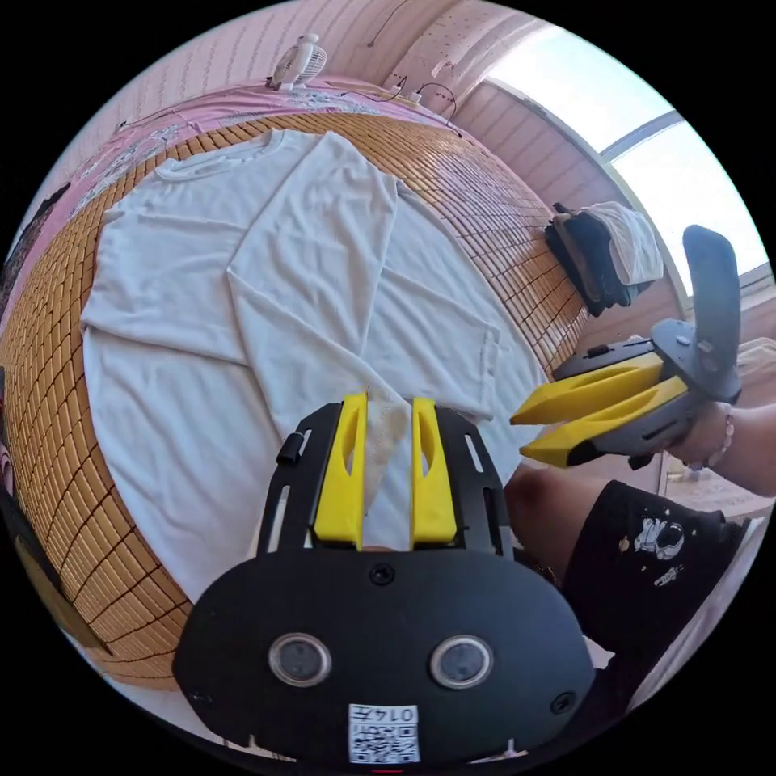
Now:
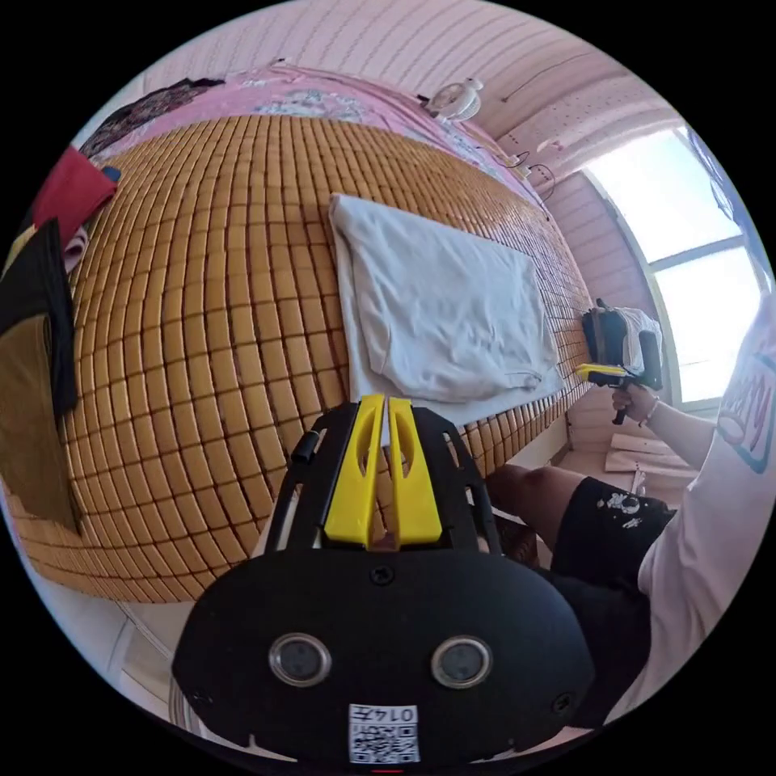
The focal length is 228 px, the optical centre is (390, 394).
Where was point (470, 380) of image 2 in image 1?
hidden
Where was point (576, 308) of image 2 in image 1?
[532, 225]
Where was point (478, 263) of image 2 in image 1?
[303, 232]
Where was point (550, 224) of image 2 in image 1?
[465, 139]
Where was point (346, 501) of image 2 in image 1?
moved
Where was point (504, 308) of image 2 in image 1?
[371, 282]
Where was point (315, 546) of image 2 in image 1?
on the gripper
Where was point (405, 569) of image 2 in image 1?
on the gripper
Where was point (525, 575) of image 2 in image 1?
on the gripper
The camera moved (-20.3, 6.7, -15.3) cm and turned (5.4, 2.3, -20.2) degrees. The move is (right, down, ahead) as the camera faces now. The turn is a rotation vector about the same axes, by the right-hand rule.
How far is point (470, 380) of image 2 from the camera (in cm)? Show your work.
Match in image 1: hidden, so can't triangulate
Depth ≈ 30.8 cm
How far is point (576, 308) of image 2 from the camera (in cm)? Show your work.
Match in image 1: (532, 225)
Lens distortion: too large to triangulate
Depth ≈ 63.3 cm
